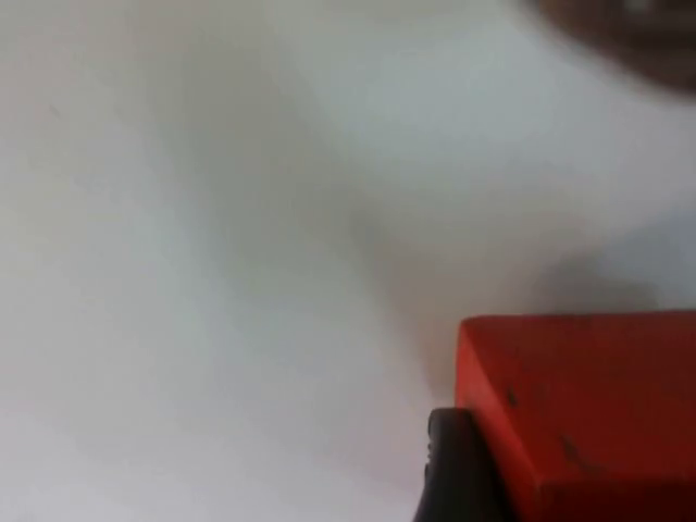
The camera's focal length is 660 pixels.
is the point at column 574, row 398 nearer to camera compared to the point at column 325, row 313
Yes.

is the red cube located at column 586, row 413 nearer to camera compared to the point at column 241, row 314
Yes.

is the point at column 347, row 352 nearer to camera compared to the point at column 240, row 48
No.

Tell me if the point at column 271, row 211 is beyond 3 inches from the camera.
Yes.

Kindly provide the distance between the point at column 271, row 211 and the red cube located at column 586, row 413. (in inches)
About 2.5 inches.

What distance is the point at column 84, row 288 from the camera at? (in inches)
About 4.9 inches.

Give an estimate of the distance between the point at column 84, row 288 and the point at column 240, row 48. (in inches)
About 2.1 inches.

